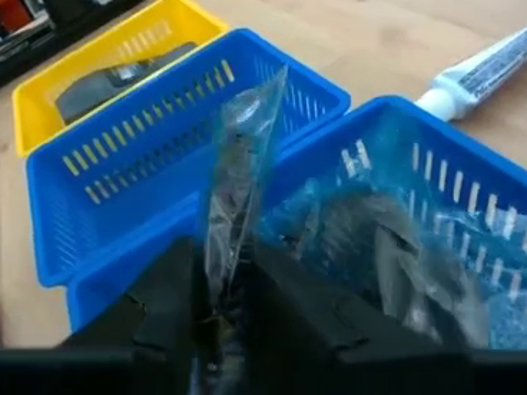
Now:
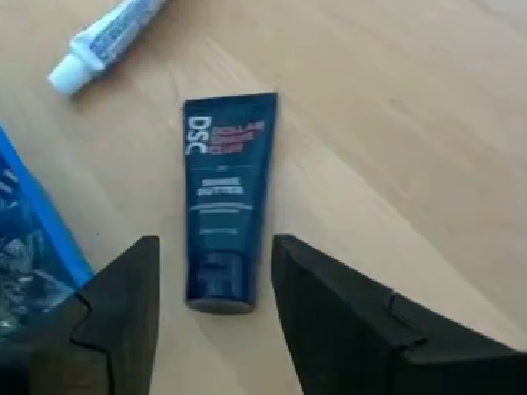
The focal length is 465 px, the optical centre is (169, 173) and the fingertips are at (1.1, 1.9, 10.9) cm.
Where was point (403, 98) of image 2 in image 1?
out of view
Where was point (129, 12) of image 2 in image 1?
[516, 45]
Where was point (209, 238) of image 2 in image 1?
out of view
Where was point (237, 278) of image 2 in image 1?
out of view
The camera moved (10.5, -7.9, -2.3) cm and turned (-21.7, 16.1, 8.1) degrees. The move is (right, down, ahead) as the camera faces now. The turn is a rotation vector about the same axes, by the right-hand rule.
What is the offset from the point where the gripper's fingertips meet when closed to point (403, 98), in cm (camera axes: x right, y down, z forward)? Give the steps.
In image 1: out of view, so can't triangulate
Depth by eye: about 20.2 cm
Right of the camera = (x - centre x) * depth / focal length = (403 - 169) * 20.2 / 465 = 10.2 cm
Down from the camera = (y - centre y) * depth / focal length = (98 - 173) * 20.2 / 465 = -3.3 cm
Offset = (right, down, depth) - fingertips = (10.2, -3.3, 20.2) - (1.1, 1.9, 10.9) = (9.1, -5.2, 9.3) cm
Would closing now pinch that exact spot? no
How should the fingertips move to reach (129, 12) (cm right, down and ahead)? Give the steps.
In image 1: (516, 45)
Lens distortion: small
Without the rotation = (516, 45) rotated by (21.7, -16.1, -8.1) degrees = (357, -182)
Parallax in x = 357 - 129 = 228 px
Pixels from centre = 357 - 169 = 188 px
Depth = (focal length * move right - pixels from centre * move ahead) / parallax = (465 * 10.5 - 188 * (-2.3)) / 228 = (4882.5 - (-432.4)) / 228 = 5314.9 / 228 = 23.3 cm
Right of the camera = (x - centre x) * depth / focal length = (129 - 169) * 23.3 / 465 = -2.0 cm
Down from the camera = (y - centre y) * depth / focal length = (12 - 173) * 23.3 / 465 = -8.1 cm
Offset = (right, down, depth) - fingertips = (-2.0, -8.1, 23.3) - (1.1, 1.9, 10.9) = (-3.1, -10.0, 12.4) cm
Would closing now pinch that exact spot? no
